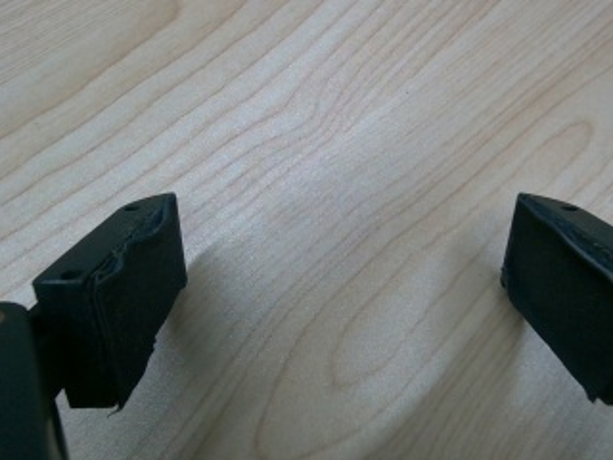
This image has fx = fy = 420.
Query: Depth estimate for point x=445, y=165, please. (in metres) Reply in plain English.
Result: I'd say 0.116m.
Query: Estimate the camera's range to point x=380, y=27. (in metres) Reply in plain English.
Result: 0.137m or so.
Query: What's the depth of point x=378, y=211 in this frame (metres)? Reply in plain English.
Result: 0.110m.
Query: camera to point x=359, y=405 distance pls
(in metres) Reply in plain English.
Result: It's about 0.091m away.
